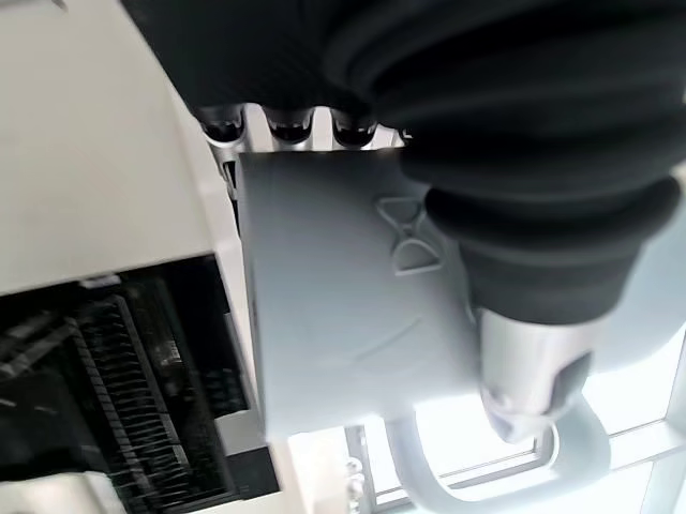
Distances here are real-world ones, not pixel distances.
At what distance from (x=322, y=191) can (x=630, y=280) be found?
88 mm

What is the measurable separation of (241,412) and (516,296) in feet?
2.449

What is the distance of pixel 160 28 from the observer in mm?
61

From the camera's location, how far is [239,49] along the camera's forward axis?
0.067 metres

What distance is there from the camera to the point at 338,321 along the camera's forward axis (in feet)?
0.263

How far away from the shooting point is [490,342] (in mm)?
77

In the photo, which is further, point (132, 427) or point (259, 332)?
point (132, 427)

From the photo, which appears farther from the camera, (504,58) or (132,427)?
(132,427)

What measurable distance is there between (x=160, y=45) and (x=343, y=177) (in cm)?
4.5

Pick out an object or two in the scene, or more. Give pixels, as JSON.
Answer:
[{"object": "mug", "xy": [343, 299]}]

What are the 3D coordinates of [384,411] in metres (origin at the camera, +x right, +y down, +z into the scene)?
(0.009, 0.036, 0.088)

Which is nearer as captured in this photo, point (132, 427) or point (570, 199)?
point (570, 199)

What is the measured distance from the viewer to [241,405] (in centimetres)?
69.8

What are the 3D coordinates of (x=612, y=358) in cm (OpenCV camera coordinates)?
(7.8, 2.5, 10.0)

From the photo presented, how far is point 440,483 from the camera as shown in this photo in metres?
0.087

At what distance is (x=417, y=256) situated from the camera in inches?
3.24

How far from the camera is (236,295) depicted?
0.600 metres

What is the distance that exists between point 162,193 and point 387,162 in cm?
59.2
